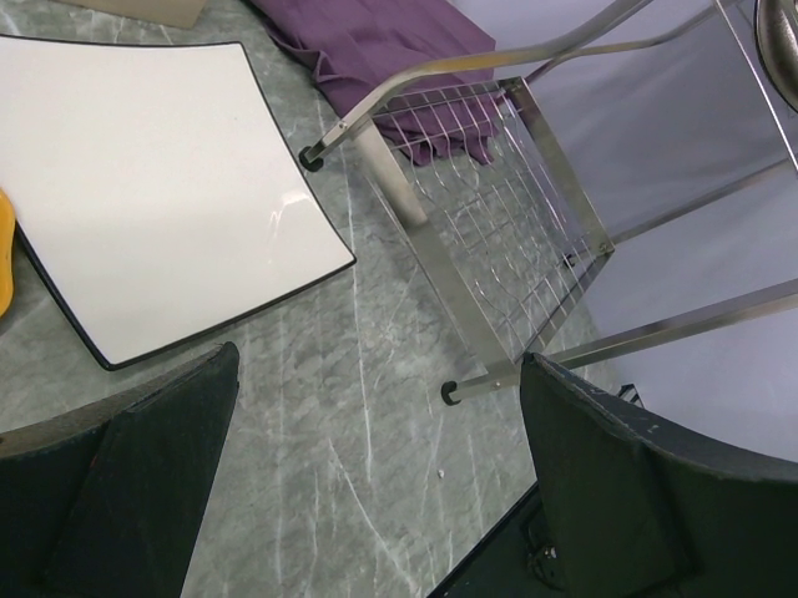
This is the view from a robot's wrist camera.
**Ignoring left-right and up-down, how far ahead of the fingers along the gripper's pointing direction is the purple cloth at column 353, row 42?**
43.8 centimeters

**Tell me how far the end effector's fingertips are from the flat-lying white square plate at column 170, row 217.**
24.6 centimeters

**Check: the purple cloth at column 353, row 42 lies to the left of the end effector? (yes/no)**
Yes

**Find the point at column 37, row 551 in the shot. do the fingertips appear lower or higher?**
Higher

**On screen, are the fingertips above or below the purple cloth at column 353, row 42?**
Below

